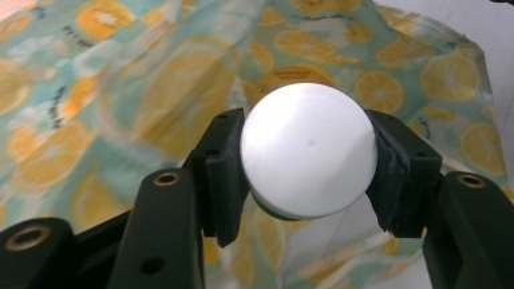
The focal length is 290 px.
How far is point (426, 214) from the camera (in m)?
0.08
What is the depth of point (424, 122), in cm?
25.3
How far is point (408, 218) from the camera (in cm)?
8.3
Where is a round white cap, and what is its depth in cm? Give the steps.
Pixel: (308, 145)
Edges: (299, 85), (318, 217)
Size in pixels = √((318 − 299)² + (217 − 85)²) = 133 px
Real size ≈ 4.2 cm
Distance from the camera = focal length × real size / size in pixels = 290 × 4.2 / 133 = 9.2 cm
